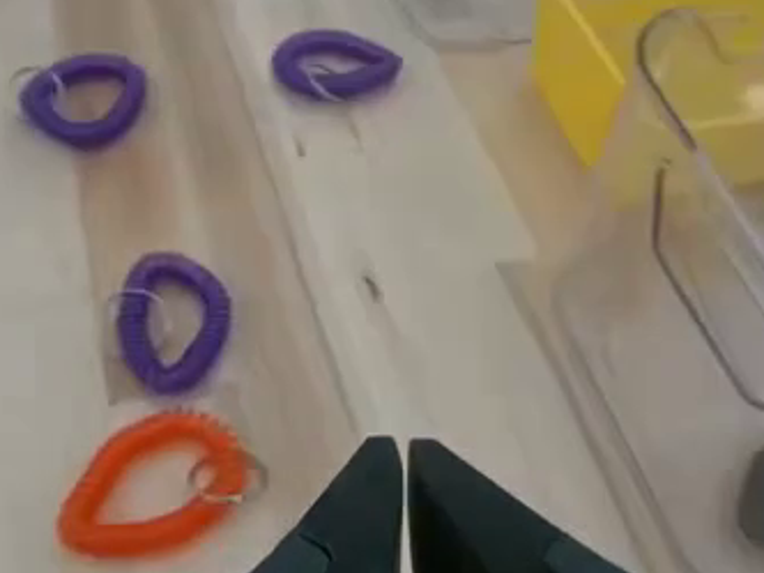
> Where is the red-orange keychain at pixel (157, 489) vertically relative to where my hand is pointing, in the wrist camera image? (in cm) Round it. Say it as you would aloud.
seven centimetres down
> What lateral offset do the fingertips have to make up to be aligned with the red-orange keychain at pixel (157, 489)? (in cm) Round it. Say it as you would aloud.
seven centimetres left
> How far ahead of your fingertips is the red-orange keychain at pixel (157, 489), counting only the way the gripper faces? (in cm) Round it. Say it as you would aloud.
eleven centimetres
